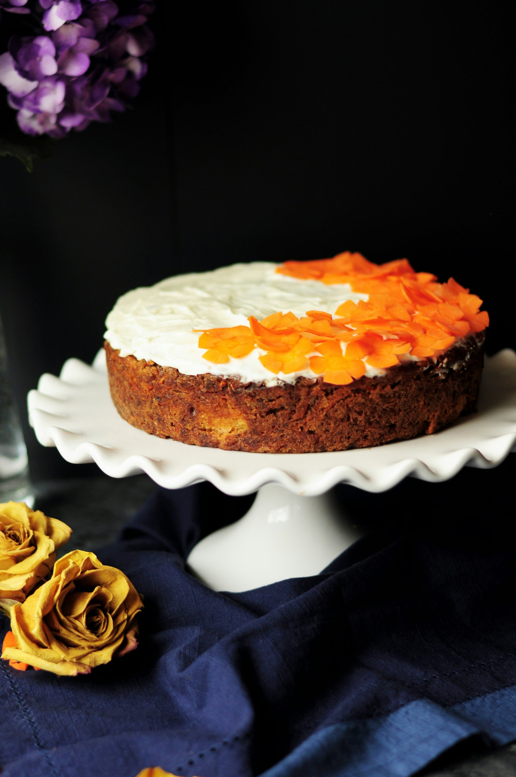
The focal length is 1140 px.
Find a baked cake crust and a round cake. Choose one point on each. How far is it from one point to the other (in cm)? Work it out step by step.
Baked cake crust: at (297, 403), depth: about 64.5 cm
Round cake: at (294, 354), depth: about 63.0 cm
Offset in the image plane: about 2.7 cm
Depth offset = 64.5 - 63.0 = 1.5 cm
Distance = sqrt(offset in the image plane^2 + depth offset^2) = sqrt(2.7^2 + 1.5^2) = 3.1 cm
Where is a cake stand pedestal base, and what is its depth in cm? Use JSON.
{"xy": [274, 541], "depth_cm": 73.1}
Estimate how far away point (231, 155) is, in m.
0.88
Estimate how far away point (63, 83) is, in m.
0.72
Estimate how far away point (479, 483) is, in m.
0.88
